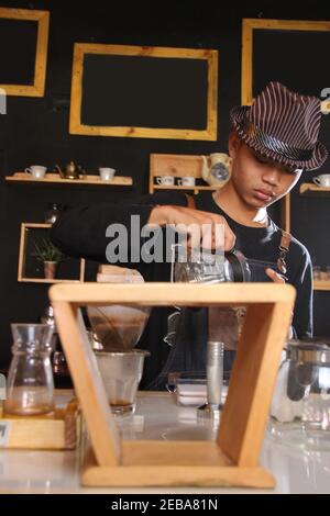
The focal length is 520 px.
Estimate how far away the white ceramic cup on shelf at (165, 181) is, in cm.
402.7
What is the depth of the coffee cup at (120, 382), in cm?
108.9
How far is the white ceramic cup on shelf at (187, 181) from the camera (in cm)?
403.5
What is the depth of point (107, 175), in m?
4.062
